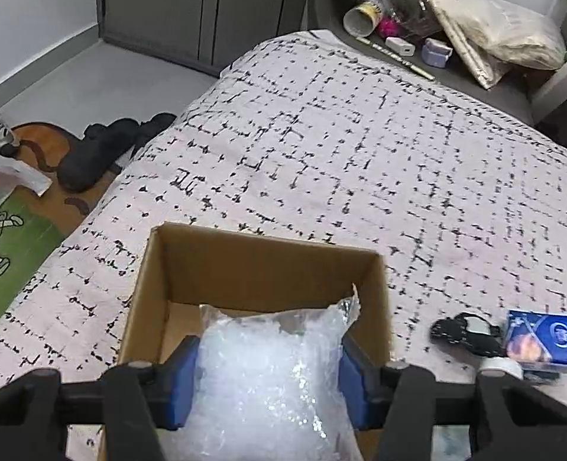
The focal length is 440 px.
What's the distance to the box near (x=263, y=260) from the camera position, in inches? Reply in plain English.
Measured from the camera, the box near (x=263, y=260) is 11.7 in away.
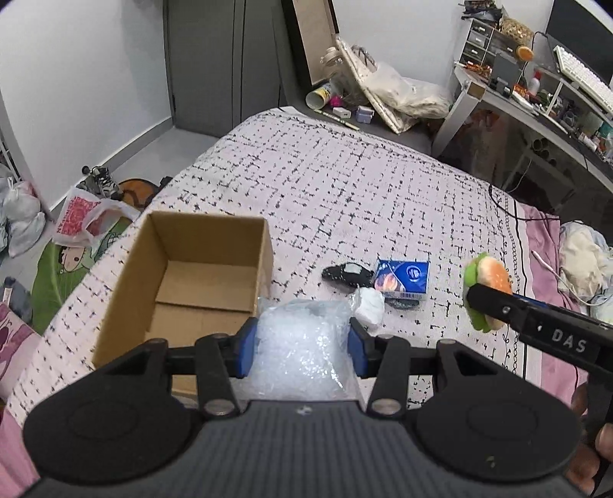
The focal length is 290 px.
What's the distance to the desk near (x=511, y=105) from the camera position, in inches? Reply in plain English.
Measured from the camera, the desk near (x=511, y=105) is 18.1 in away.
